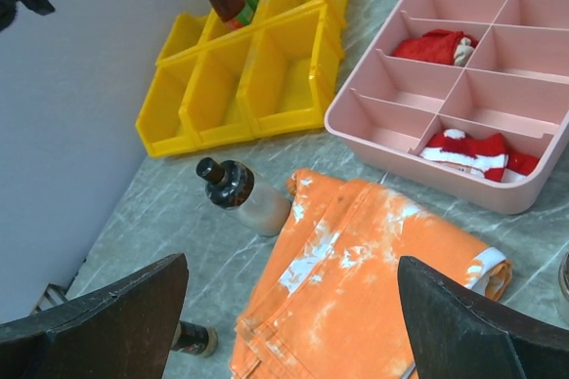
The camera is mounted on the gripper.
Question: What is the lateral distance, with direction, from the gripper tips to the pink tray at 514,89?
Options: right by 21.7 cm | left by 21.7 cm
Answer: right by 21.7 cm

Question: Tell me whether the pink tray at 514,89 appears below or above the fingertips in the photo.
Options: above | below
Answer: above

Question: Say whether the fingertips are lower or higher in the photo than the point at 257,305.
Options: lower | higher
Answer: higher

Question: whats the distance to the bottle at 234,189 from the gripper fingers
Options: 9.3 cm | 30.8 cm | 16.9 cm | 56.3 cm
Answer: 30.8 cm

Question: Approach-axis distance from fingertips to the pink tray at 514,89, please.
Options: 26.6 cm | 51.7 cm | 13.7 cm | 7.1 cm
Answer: 26.6 cm

